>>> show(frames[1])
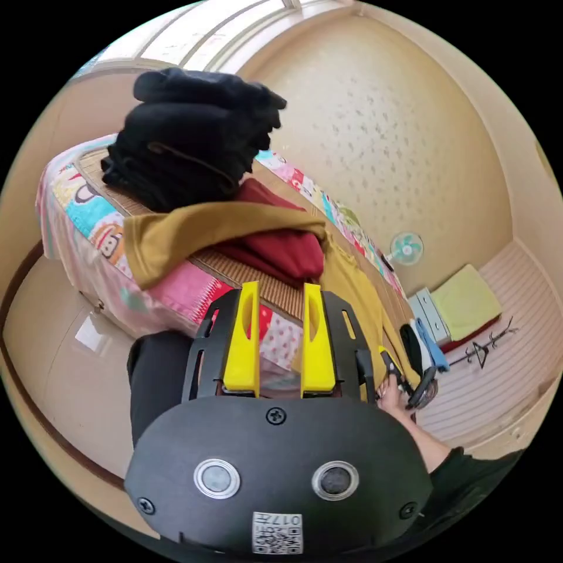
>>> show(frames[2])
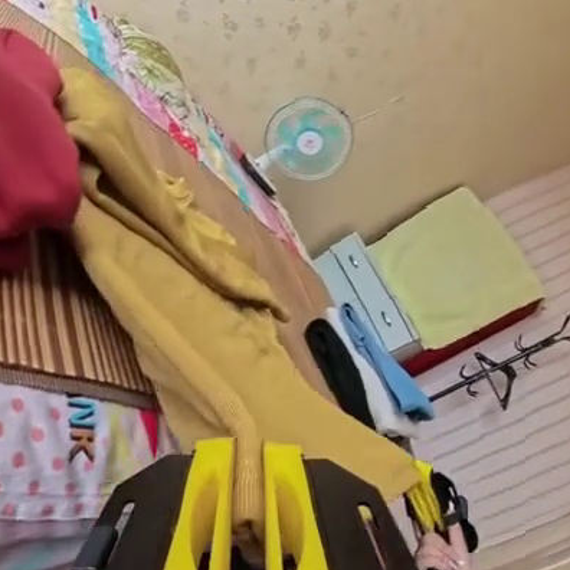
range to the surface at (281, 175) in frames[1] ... 91 cm
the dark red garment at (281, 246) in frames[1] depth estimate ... 31 cm
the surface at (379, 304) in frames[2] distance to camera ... 257 cm
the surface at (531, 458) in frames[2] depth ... 220 cm
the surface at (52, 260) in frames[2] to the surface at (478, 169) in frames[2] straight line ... 299 cm
